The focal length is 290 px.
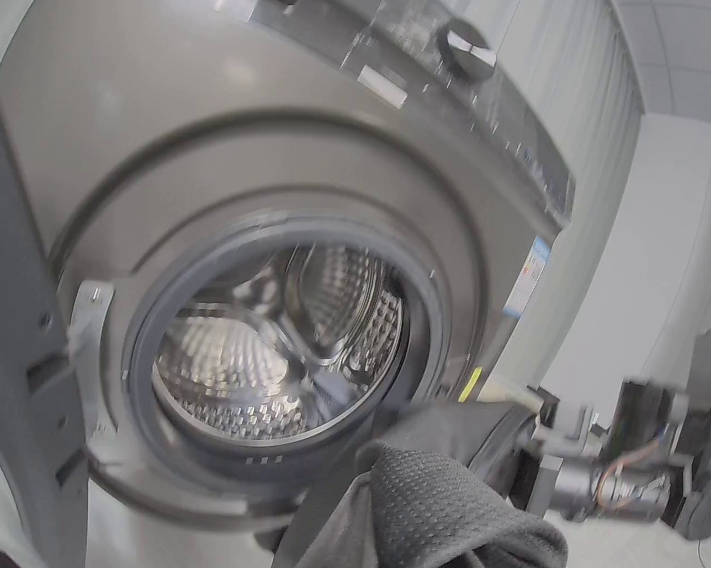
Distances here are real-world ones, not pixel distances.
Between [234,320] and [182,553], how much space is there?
37.3 centimetres

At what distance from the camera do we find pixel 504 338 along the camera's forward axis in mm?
382

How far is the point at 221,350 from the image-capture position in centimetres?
49.8

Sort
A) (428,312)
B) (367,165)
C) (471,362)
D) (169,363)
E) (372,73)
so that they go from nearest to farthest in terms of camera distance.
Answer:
1. (372,73)
2. (367,165)
3. (428,312)
4. (471,362)
5. (169,363)

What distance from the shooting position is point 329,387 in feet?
1.79

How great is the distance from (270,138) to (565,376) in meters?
2.64

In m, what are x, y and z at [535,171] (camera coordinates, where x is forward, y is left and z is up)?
(0.283, -0.201, 0.135)

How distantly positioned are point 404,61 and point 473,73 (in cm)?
5.8

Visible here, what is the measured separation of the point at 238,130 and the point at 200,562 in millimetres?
483

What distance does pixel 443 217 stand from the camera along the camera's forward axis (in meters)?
0.26

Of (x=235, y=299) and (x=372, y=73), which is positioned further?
(x=235, y=299)

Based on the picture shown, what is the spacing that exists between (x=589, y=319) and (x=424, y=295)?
96.29 inches

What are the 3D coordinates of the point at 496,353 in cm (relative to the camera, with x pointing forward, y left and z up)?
(38.6, -20.9, -10.1)

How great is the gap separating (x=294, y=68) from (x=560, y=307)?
219.0 cm

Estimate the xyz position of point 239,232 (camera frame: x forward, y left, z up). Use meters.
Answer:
(0.185, 0.077, 0.035)

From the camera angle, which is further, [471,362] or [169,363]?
[169,363]

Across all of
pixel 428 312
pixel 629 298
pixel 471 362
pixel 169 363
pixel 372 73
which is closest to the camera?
pixel 372 73

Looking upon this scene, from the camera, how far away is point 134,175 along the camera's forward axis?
0.480ft

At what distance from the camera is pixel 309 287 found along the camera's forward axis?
0.55 m

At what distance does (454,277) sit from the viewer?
0.983 feet

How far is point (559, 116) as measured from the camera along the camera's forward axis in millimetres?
1078

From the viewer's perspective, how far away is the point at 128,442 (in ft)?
0.60

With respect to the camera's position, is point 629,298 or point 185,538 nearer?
point 185,538
